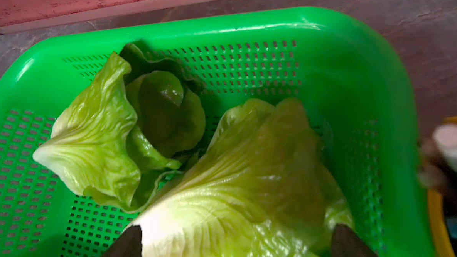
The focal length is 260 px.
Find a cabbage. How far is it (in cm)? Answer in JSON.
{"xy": [238, 229], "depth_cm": 15.0}
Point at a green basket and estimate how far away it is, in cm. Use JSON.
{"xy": [19, 235], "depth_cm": 27.3}
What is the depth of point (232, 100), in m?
0.273
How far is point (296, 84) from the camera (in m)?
0.236
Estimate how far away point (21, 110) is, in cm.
28.3
